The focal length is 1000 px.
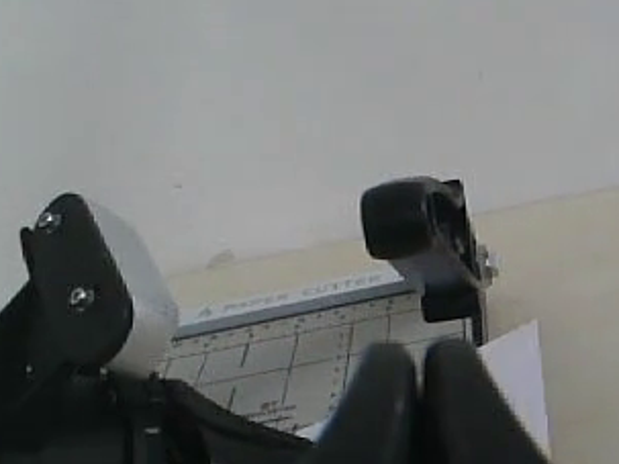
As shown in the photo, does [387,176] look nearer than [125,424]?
No

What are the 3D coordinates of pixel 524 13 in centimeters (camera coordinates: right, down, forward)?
(13.7, -14.0, 62.8)

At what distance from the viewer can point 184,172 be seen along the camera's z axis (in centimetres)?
72.4

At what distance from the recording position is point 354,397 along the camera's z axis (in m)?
0.101

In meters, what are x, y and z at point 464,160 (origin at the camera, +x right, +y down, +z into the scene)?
(0.106, -0.049, 0.683)

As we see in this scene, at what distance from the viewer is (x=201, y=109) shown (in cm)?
69.9

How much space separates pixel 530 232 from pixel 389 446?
1.916 ft

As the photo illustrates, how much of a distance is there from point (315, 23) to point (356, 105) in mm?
62

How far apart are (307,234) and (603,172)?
0.704ft

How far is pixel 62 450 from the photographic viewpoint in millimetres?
315

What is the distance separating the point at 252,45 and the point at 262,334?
8.14 inches

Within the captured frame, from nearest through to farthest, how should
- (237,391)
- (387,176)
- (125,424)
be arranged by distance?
(125,424) < (237,391) < (387,176)

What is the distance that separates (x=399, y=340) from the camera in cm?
52.2

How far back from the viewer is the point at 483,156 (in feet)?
2.230

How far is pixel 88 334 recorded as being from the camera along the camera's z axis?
30.9 cm

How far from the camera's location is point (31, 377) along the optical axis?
1.042 feet

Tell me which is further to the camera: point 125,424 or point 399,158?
point 399,158

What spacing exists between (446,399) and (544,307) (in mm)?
489

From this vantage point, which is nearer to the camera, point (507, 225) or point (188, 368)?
point (188, 368)

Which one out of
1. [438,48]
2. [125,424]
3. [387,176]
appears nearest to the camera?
[125,424]

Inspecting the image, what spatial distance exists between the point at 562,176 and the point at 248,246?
232 millimetres

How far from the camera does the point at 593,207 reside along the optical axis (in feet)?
2.172

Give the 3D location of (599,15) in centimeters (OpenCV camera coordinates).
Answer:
(18.5, -13.8, 62.0)
